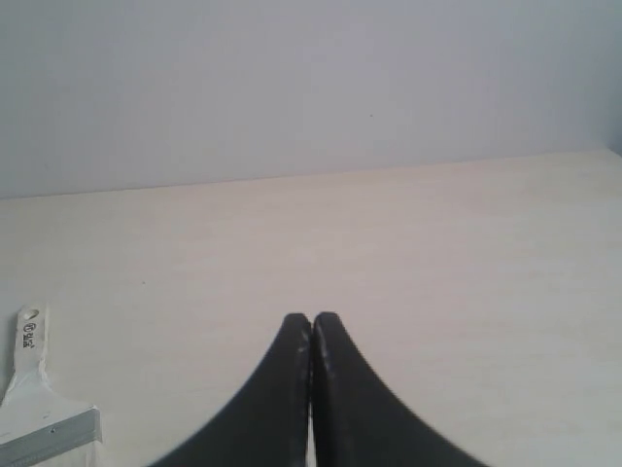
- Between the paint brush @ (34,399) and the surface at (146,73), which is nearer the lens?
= paint brush @ (34,399)
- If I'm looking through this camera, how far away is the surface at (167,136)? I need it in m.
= 0.647
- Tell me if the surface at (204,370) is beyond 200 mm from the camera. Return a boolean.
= true
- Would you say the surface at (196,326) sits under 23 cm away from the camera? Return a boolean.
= false
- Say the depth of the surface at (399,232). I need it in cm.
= 53.4
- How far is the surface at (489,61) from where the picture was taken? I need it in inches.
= 24.0
